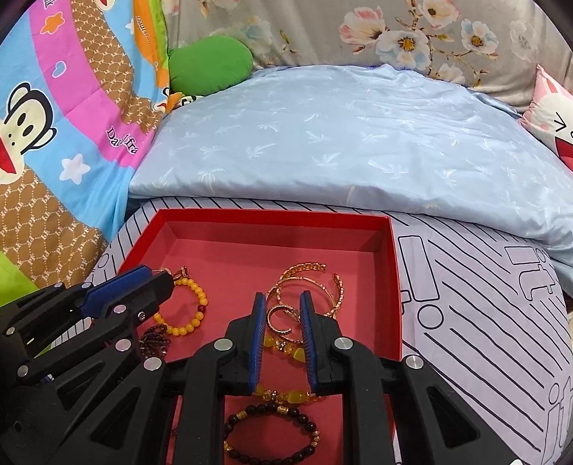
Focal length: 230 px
Between pixel column 354, row 215 and pixel column 272, row 227, the one that lies farther from the camera is pixel column 272, row 227.
Pixel column 123, row 140 lies at roughly 376mm from the camera.
The straight-line distance between pixel column 272, row 227 and pixel column 250, row 142 is 185mm.
Between pixel column 107, row 160 and pixel column 413, row 155, the lens is nearest to pixel column 413, row 155.
The range from the camera to pixel column 396, row 157 is 272mm.
Measured from the camera, pixel column 250, row 142 is 339mm away.
